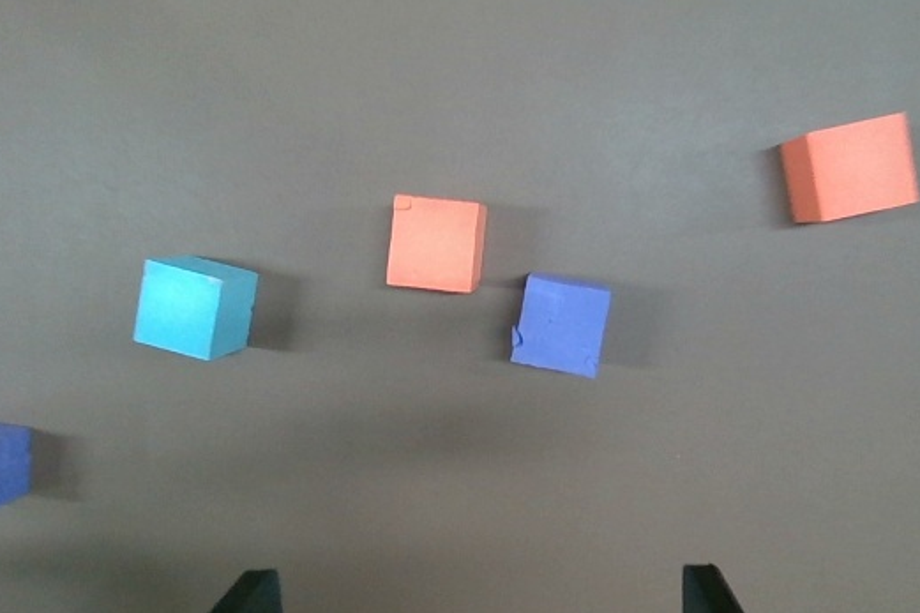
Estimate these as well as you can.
**If you reflected this image in a mirror held along its side edge, would the reflection show the blue cube @ (196, 301) to the right or left of the orange cube @ (852, 168)?**
Right

**Copying the photo's arrangement of the orange cube @ (852, 168) and the blue cube @ (196, 301) onto a shelf, which side would the orange cube @ (852, 168) occupy, right or left?**
Right

**Sweeping a ruler's edge bottom-to-top across the picture, which object does it meet first, the blue cube @ (196, 301) or the orange cube @ (852, 168)?**
The blue cube

